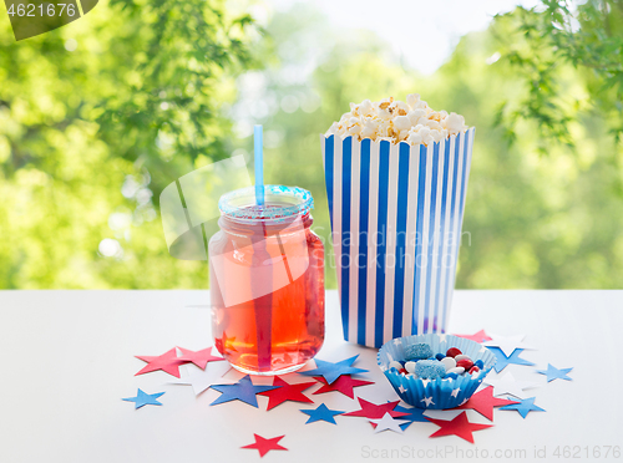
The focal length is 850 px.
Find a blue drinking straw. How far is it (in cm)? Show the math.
Position in the image: (259, 164)
Edges: (258, 125), (261, 204)
Size in pixels = √((261 − 258)² + (204 − 125)²) = 79 px
Actual size ≈ 5.5 cm
Depth = focal length × actual size ÷ size in pixels = 850 × 5.5 ÷ 79 = 59.2 cm
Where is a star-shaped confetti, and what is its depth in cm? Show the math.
Position in the image: (241, 392)
Edges: (211, 403), (277, 386)
Size in pixels = √((277 − 211)² + (403 − 386)²) = 68 px
Actual size ≈ 4.8 cm
Depth = focal length × actual size ÷ size in pixels = 850 × 4.8 ÷ 68 = 60.0 cm
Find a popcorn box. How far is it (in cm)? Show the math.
Position in the image: (395, 232)
Edges: (390, 339), (400, 142)
Size in pixels = √((400 − 390)² + (339 − 142)²) = 197 px
Actual size ≈ 14.5 cm
Depth = focal length × actual size ÷ size in pixels = 850 × 14.5 ÷ 197 = 62.6 cm
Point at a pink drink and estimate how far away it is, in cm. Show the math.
Position in the image: (267, 283)
Edges: (267, 186), (269, 372)
Size in pixels = √((269 − 267)² + (372 − 186)²) = 186 px
Actual size ≈ 12.9 cm
Depth = focal length × actual size ÷ size in pixels = 850 × 12.9 ÷ 186 = 59.0 cm
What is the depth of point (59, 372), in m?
0.62
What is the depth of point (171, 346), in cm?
66.3
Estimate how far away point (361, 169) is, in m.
0.62
